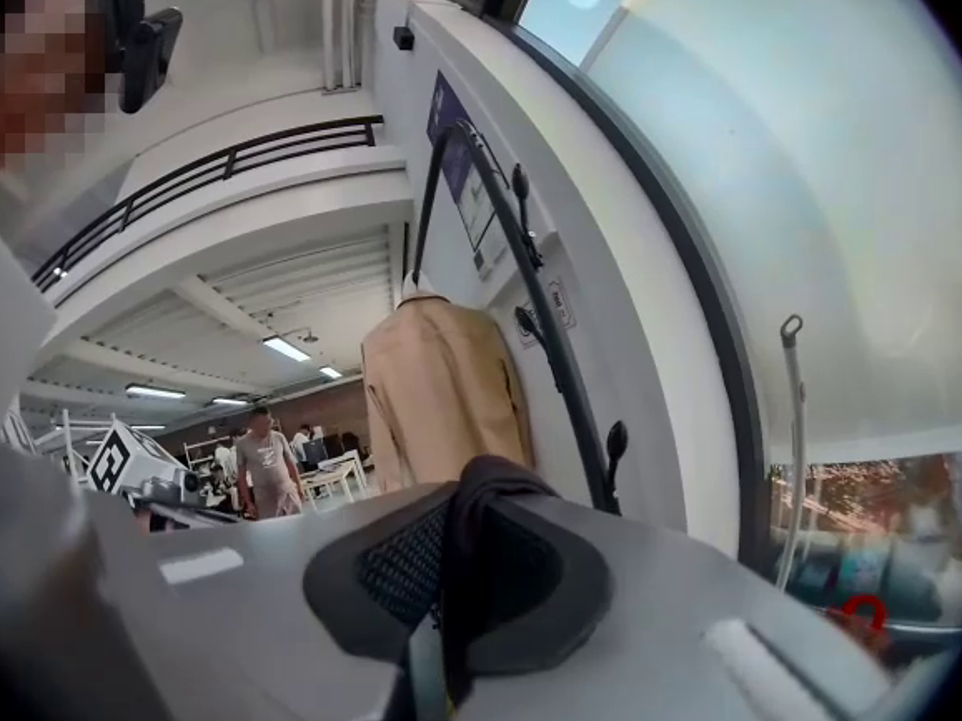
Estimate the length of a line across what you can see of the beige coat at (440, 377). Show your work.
Real size ≈ 51.1 cm
Edges: (365, 390), (514, 365)
Apparent size = √((514 − 365)² + (390 − 365)²) = 151 px
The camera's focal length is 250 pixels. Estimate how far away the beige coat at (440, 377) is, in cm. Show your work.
Depth = focal length × real size ÷ apparent size = 250 × 51.1 ÷ 151 = 84.6 cm
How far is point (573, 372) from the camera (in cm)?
25.7
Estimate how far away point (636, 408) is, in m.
0.409
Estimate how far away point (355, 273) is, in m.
2.622
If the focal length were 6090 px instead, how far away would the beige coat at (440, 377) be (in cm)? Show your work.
Depth = focal length × real size ÷ apparent size = 6090 × 51.1 ÷ 151 = 2060.9 cm
